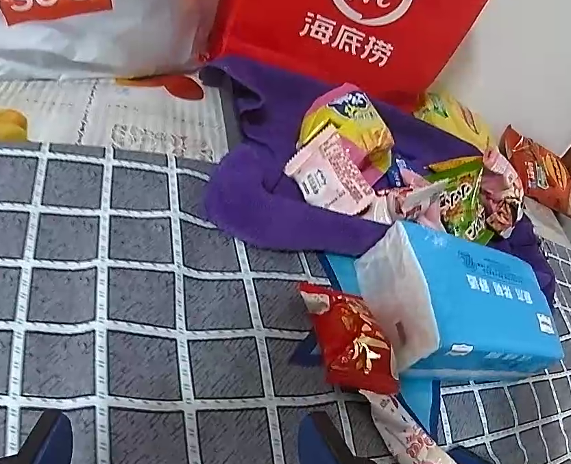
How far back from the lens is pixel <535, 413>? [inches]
11.5 in
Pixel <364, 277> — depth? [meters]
0.283 m
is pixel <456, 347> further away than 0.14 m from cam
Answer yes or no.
yes
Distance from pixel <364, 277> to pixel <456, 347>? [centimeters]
8.7 cm
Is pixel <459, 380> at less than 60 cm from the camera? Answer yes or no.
yes
